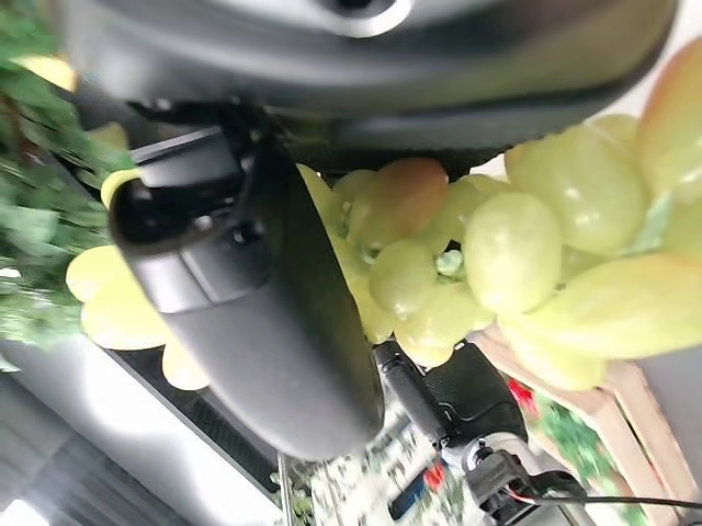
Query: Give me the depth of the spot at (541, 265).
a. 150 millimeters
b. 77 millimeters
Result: b.
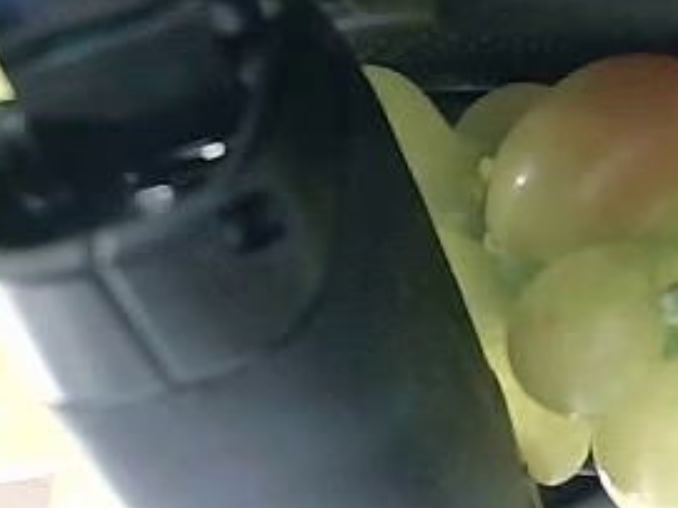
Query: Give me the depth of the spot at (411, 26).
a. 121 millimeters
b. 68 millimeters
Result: b.
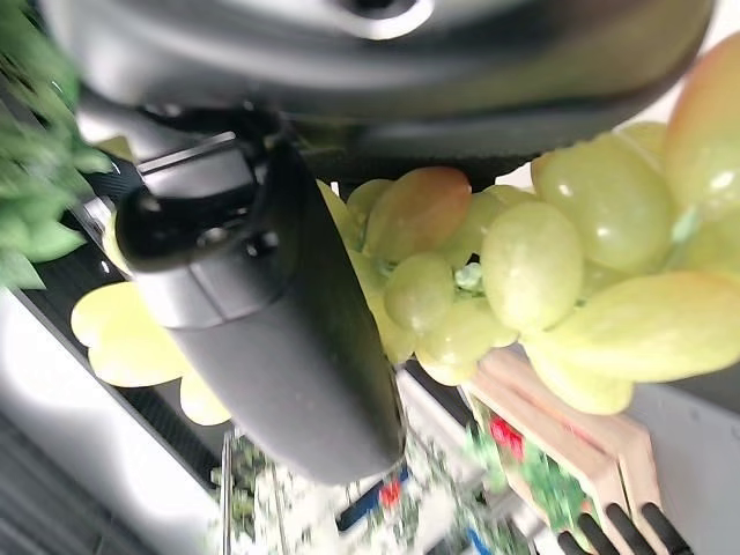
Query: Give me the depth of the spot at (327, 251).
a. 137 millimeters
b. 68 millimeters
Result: b.
